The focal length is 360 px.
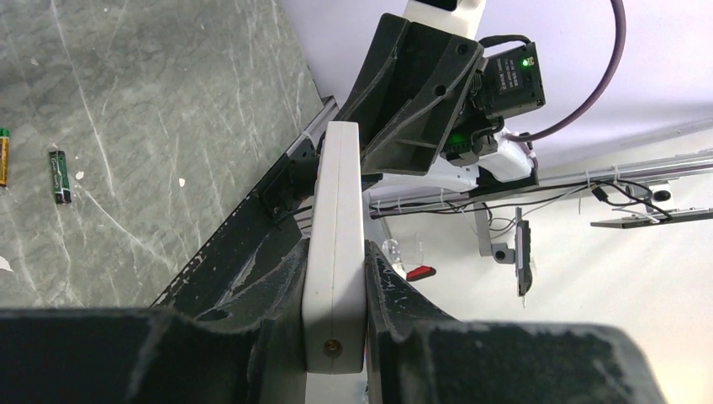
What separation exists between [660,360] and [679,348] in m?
0.088

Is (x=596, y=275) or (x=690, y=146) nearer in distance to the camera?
(x=690, y=146)

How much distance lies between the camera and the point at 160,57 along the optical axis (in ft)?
1.330

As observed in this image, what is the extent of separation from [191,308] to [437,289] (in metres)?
1.131

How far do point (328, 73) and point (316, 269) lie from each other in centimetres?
75.3

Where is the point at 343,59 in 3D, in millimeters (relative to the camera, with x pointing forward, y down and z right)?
(767, -306, -26)

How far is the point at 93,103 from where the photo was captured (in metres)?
0.329

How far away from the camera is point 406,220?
3.721ft

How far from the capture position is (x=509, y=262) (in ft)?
2.911

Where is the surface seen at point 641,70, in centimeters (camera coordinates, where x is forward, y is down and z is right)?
(66.9, -24.9, 53.2)

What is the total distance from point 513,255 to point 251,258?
0.656 metres

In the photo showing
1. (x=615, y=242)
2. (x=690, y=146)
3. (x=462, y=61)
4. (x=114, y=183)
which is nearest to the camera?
(x=462, y=61)

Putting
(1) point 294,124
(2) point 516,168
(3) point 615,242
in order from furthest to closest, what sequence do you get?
(3) point 615,242 > (1) point 294,124 > (2) point 516,168

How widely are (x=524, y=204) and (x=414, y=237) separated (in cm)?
32.8

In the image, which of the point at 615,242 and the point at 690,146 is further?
the point at 615,242

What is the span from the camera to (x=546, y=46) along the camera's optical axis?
0.668 metres

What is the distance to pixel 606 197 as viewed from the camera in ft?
2.153

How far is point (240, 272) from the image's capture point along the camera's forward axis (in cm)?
46.8

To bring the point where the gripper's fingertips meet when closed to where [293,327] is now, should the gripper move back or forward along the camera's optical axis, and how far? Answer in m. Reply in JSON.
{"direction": "back", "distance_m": 0.085}

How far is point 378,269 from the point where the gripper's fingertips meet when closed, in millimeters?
45

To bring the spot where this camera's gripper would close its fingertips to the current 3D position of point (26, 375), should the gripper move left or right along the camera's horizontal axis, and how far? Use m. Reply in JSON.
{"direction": "left", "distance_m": 0.022}

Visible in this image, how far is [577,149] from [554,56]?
0.744 feet

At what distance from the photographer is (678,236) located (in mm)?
989

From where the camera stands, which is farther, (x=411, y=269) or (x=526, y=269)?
(x=411, y=269)

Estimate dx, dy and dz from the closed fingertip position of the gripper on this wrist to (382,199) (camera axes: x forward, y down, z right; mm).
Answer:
(794, -29, 75)

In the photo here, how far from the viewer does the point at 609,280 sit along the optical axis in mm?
1151

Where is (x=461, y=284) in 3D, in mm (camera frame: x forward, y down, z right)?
(1343, 299, 391)
